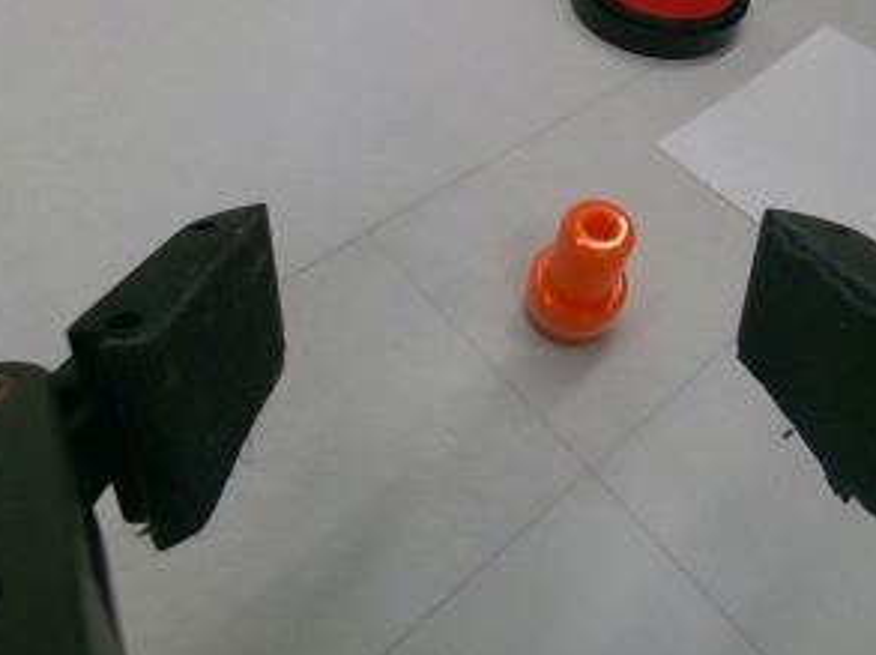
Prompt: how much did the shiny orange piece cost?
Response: I can't tell its price from a photo.

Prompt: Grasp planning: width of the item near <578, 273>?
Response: The item near <578, 273> measures 1 inch across.

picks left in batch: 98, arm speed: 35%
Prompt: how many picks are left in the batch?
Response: There are 98 picks left in the batch.

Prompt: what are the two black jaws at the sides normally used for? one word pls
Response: Gripping

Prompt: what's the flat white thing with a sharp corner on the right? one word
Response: Paper

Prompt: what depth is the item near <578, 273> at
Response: From the viewpoint of this photo, the item near <578, 273> is 6 inches away.

